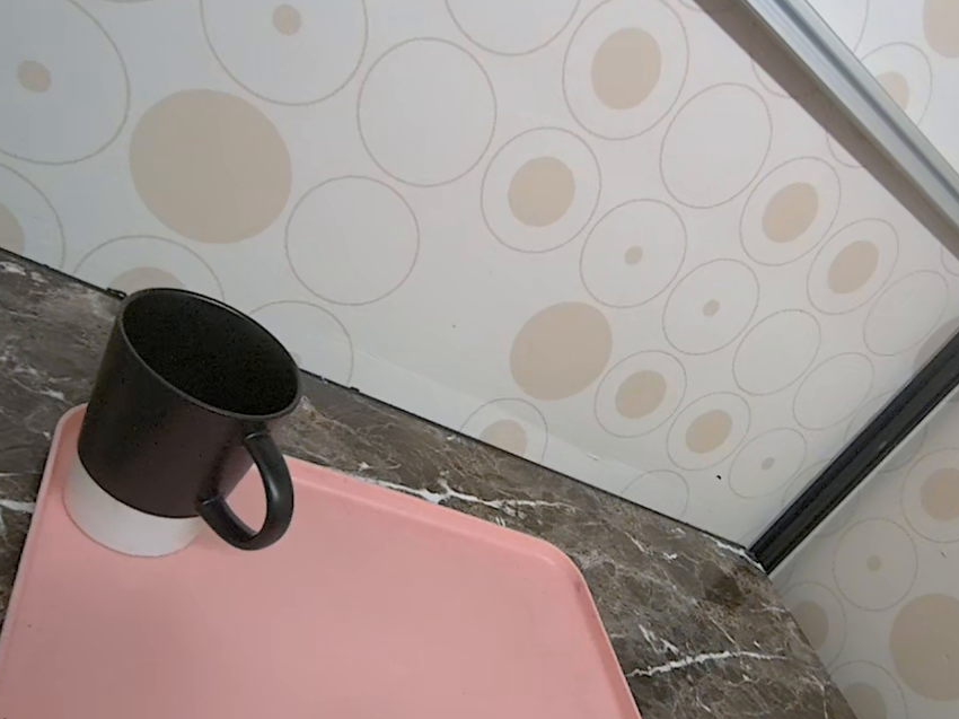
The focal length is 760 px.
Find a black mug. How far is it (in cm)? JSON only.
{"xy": [234, 366], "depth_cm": 40.4}
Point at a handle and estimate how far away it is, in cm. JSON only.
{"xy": [264, 450], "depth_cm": 35.4}
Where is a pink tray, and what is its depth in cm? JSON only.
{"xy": [369, 691], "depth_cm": 41.1}
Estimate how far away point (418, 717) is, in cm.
41.8
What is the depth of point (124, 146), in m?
0.513
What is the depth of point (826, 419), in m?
0.911
